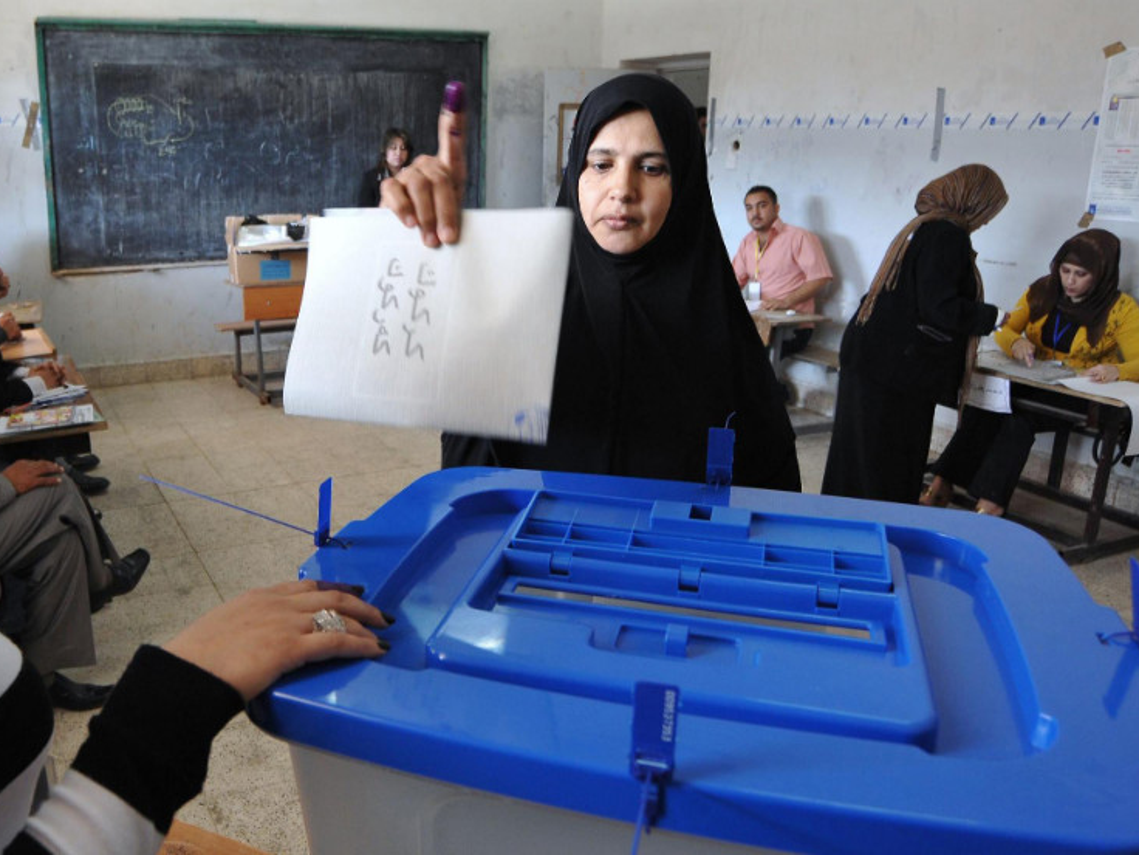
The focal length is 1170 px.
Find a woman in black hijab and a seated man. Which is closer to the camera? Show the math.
Woman in black hijab: at (633, 301), depth ≈ 198.2 cm
Seated man: at (20, 527), depth ≈ 296.4 cm
Comparison: 198.2 < 296.4
Closer: woman in black hijab
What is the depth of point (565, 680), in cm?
126.8
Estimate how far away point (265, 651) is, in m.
1.280
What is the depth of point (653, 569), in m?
1.398
